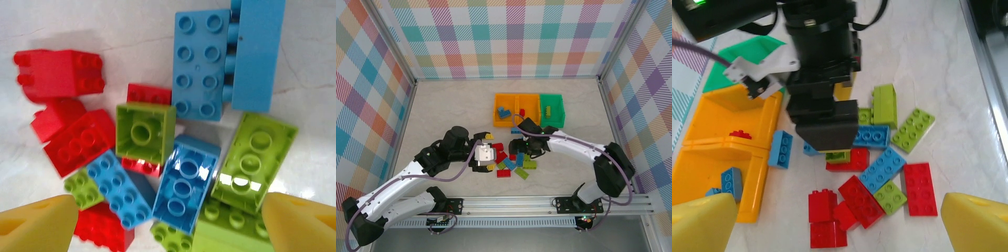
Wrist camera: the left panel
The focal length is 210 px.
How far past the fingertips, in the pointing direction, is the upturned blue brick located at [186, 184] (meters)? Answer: 0.043 meters in the pointing direction.
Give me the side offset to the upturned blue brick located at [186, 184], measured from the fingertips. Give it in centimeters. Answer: Just about 1.3 centimeters to the right.
